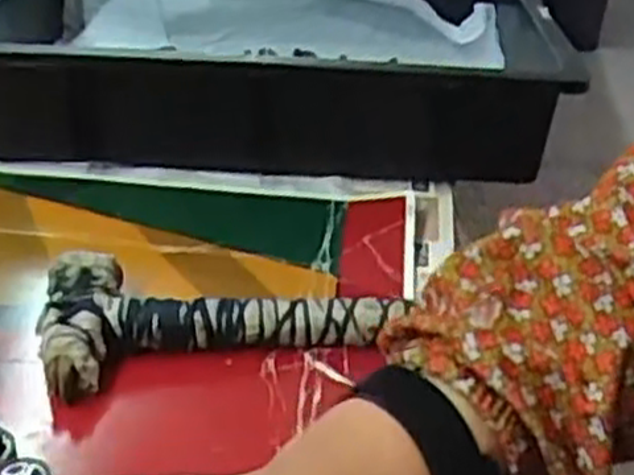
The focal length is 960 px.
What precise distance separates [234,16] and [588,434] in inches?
22.32

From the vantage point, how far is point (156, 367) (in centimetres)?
52.3

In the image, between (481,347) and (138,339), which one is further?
(138,339)

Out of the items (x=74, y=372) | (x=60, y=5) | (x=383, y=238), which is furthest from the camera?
(x=60, y=5)

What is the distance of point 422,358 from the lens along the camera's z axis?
37.3 cm

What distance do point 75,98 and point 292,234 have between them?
0.581ft

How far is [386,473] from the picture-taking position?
1.114 feet

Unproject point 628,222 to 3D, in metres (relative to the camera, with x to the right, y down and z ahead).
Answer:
(0.120, -0.006, 0.379)

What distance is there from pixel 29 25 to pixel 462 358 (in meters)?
0.606

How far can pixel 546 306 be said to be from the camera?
1.221 ft

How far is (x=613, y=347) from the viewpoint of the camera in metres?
0.355

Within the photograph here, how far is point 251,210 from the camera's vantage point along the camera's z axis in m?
0.670

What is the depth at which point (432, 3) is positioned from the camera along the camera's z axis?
83.7 centimetres

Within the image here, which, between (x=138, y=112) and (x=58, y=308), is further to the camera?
(x=138, y=112)

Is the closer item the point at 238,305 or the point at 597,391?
the point at 597,391

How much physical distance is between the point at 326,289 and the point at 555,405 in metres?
0.258

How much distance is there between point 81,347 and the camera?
0.497 metres

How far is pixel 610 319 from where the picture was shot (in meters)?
0.360

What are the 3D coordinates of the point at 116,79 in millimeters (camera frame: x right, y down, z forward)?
(-134, -106, 637)

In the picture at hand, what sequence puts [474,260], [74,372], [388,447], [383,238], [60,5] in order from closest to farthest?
1. [388,447]
2. [474,260]
3. [74,372]
4. [383,238]
5. [60,5]

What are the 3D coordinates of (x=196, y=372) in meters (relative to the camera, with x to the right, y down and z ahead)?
(-0.066, 0.074, 0.527)

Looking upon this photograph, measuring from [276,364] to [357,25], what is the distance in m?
0.411

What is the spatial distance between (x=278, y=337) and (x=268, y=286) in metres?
0.083
